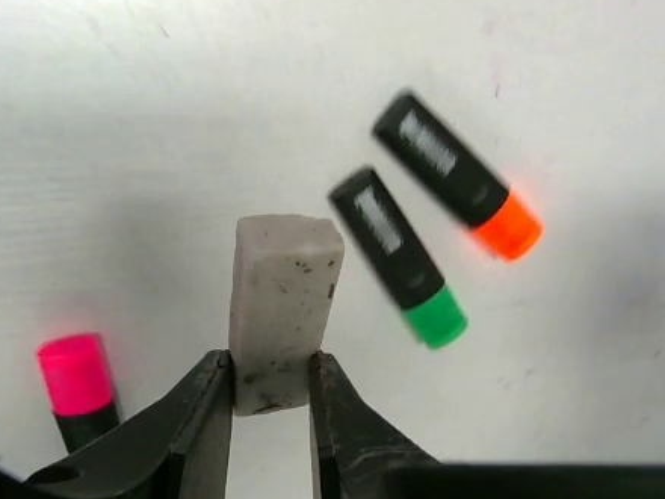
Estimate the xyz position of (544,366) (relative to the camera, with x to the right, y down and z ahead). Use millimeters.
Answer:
(131, 73, 370)

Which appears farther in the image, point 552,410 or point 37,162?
point 552,410

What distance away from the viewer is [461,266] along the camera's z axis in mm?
319

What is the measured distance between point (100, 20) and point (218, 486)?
180 millimetres

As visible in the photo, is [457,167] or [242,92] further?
[457,167]

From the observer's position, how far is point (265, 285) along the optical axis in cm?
12.3

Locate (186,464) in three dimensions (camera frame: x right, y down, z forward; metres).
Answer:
(-0.021, 0.031, 0.083)

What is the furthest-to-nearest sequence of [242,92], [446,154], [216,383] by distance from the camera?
[446,154]
[242,92]
[216,383]

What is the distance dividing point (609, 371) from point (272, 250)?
34.4cm

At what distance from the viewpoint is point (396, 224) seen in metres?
0.282

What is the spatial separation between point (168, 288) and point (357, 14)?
143 mm

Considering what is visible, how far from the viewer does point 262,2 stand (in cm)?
23.9

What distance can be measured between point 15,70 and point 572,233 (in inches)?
11.14

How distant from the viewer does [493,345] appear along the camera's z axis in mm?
348

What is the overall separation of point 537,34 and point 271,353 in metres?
0.222

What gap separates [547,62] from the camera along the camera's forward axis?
0.294 meters

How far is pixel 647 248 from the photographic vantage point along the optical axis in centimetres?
36.2

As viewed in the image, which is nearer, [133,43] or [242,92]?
[133,43]

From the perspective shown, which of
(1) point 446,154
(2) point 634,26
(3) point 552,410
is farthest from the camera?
(3) point 552,410

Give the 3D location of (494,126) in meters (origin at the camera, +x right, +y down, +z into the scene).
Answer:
(0.077, -0.059, 0.296)

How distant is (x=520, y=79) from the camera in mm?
292

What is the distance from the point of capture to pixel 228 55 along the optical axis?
0.793 feet

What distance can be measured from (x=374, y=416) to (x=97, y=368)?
0.638ft
